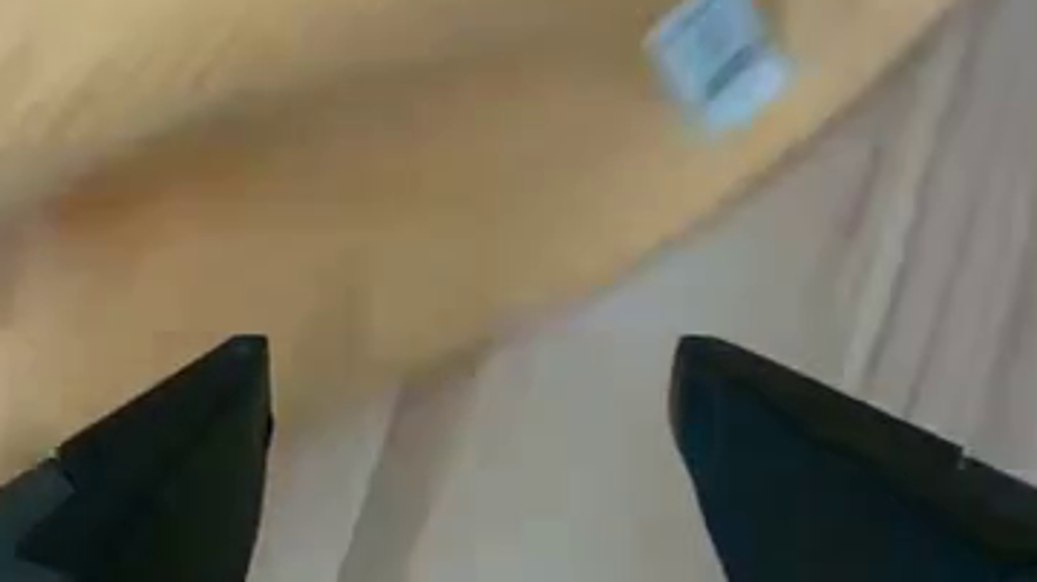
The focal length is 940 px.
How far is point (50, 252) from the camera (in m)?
0.198
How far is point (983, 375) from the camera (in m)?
0.214
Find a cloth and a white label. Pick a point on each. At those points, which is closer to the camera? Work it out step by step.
Cloth: pixel (15, 73), depth ≈ 17.3 cm
White label: pixel (718, 61), depth ≈ 21.7 cm
Compare the depths: 17.3 < 21.7
Answer: cloth
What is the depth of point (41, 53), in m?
0.175
